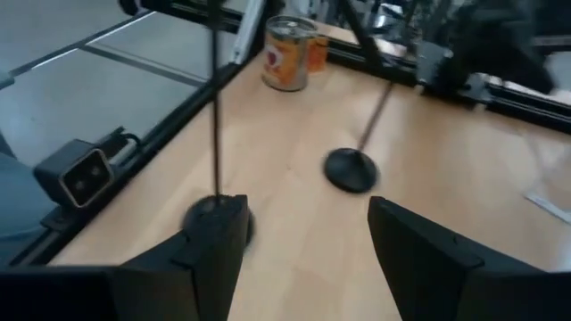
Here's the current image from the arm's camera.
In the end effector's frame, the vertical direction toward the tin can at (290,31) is up.
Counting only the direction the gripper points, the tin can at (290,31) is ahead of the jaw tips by 348 millimetres.
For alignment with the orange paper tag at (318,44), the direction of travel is right.
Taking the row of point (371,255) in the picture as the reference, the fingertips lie above it.
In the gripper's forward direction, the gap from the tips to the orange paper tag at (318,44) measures 349 millimetres.
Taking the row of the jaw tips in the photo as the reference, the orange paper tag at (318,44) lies above it.
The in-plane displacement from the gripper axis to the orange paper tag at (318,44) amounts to 37 millimetres right and 65 millimetres up.
